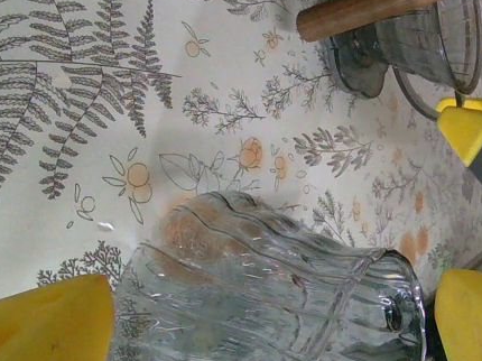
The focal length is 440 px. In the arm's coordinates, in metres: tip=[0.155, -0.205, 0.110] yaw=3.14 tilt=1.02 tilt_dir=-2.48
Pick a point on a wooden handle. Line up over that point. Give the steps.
Wooden handle: pixel (369, 2)
Where the gripper would land: (53, 249)
Offset right in the image ≈ 0.129 m
Offset up in the image ≈ 0.114 m
Image right, in the arm's axes = (cos(yaw), sin(yaw)) = (cos(3.14), sin(3.14)) = (-1.000, 0.002)
Image up, in the arm's axes = (-sin(yaw), cos(yaw)) = (-0.002, -1.000)
Move = offset right * image right + offset up * image up = 0.129 * (-1.000, 0.002) + 0.114 * (-0.002, -1.000) = (-0.129, -0.114) m
Target = tip + move = (0.155, -0.205) + (-0.129, -0.114) = (0.026, -0.319) m
Length of the move = sqrt((-0.129)^2 + (-0.114)^2) = 0.172 m
Lined up to begin with (within 0.02 m)? 0.172 >= 0.02, so no
